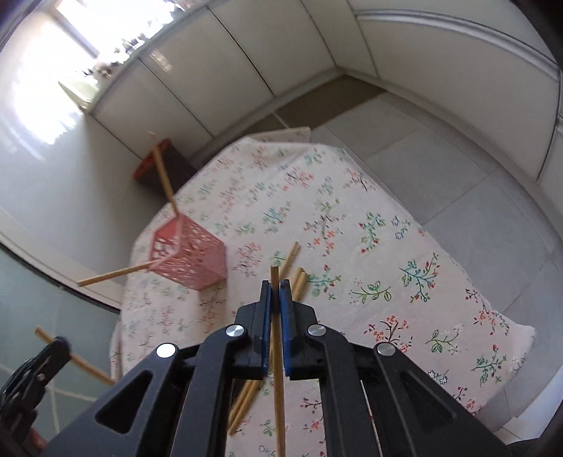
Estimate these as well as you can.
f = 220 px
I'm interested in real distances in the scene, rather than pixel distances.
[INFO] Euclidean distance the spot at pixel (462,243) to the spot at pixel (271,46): 1.134 m
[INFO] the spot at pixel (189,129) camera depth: 1.039 m
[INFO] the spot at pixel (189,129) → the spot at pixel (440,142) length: 1.153 m
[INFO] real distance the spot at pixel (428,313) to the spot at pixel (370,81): 1.095 m
